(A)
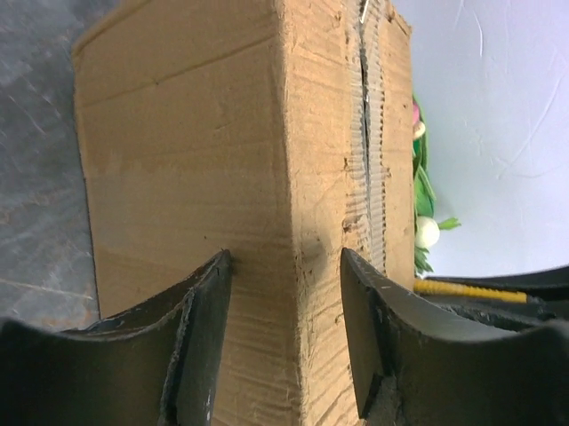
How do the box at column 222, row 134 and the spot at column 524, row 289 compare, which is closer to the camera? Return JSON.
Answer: {"value": "box at column 222, row 134"}
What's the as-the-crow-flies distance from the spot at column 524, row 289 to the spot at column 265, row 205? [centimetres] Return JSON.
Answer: {"value_cm": 19.7}
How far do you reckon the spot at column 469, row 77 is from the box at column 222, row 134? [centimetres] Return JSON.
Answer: {"value_cm": 62.7}
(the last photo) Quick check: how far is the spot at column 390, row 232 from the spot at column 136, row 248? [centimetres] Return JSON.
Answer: {"value_cm": 16.2}
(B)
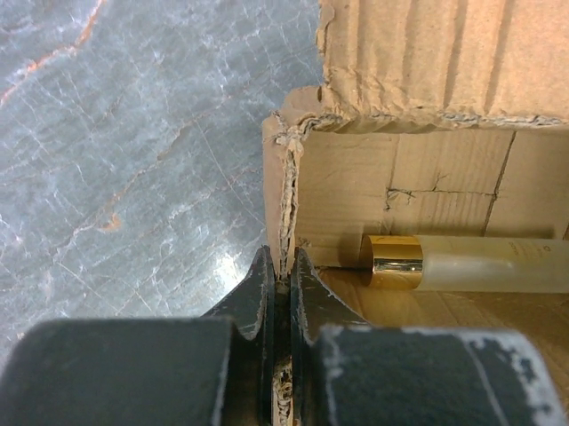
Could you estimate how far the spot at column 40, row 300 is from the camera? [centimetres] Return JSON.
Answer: {"value_cm": 29.8}
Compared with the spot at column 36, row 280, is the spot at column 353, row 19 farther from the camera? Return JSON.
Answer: {"value": false}
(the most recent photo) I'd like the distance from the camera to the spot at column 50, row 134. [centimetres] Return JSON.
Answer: {"value_cm": 29.5}
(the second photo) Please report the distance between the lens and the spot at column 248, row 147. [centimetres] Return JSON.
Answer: {"value_cm": 30.2}
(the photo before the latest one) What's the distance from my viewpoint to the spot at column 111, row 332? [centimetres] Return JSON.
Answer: {"value_cm": 6.8}
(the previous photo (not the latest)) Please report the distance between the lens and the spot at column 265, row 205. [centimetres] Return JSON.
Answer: {"value_cm": 14.4}
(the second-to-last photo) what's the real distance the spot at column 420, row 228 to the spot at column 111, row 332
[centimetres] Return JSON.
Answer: {"value_cm": 60.1}
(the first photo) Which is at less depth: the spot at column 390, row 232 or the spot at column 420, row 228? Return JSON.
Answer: {"value": "spot at column 390, row 232"}
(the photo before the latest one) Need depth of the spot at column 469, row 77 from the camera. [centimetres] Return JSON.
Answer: {"value_cm": 62.3}
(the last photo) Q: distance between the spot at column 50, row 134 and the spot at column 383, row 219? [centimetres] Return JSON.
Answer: {"value_cm": 29.1}
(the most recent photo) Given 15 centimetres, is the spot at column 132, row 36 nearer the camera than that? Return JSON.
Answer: {"value": false}
